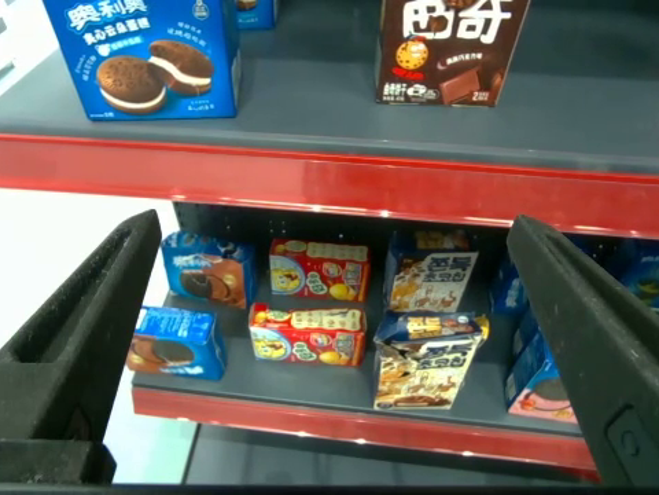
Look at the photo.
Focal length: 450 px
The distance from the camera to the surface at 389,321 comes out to 52.5 centimeters.
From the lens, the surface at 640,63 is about 39.8 centimeters away.
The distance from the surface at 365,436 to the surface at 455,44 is 51.0 centimeters.
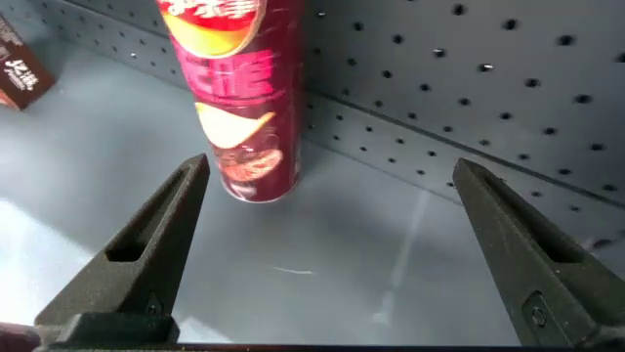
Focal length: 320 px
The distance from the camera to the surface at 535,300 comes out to 7.6 centimeters.
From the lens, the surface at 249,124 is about 17.6 centimeters away.
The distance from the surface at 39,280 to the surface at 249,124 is 19.6 centimeters.
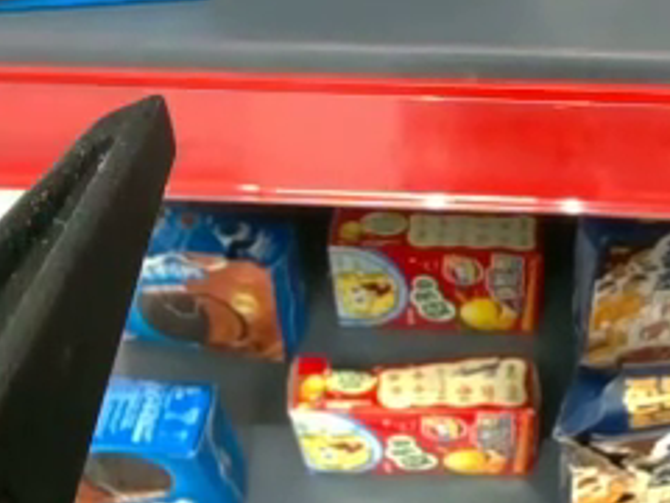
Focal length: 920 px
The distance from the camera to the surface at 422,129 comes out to 28.4 centimeters.
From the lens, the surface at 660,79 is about 26.4 centimeters away.
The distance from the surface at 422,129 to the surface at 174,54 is 8.1 centimeters.
